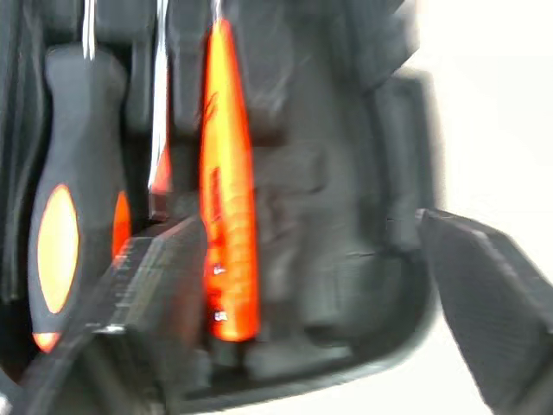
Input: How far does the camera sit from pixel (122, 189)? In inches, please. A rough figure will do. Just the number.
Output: 4
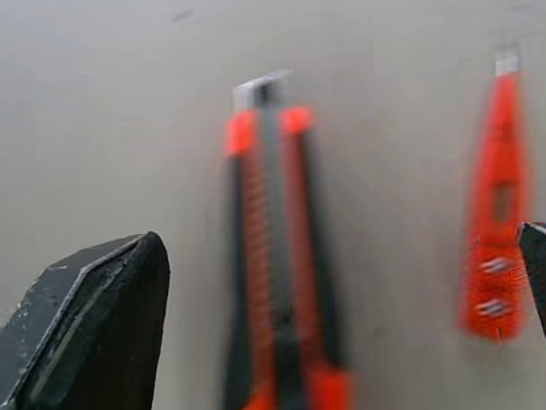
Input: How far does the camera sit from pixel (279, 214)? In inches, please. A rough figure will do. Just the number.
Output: 6
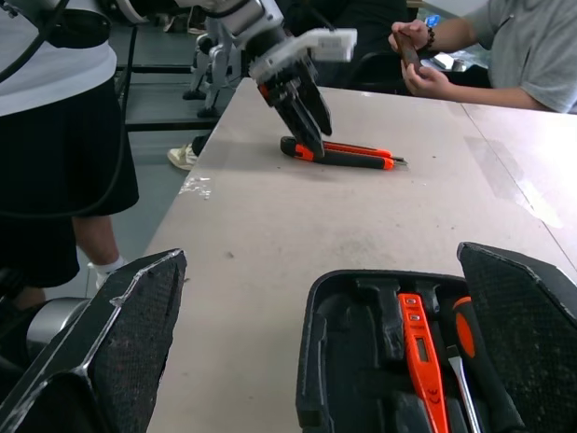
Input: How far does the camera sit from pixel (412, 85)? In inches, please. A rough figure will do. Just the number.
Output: 36
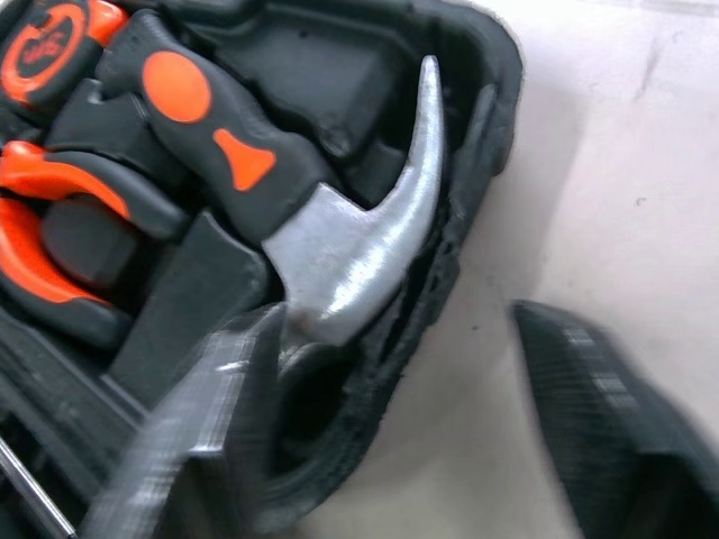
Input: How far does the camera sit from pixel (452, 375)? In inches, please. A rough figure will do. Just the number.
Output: 4
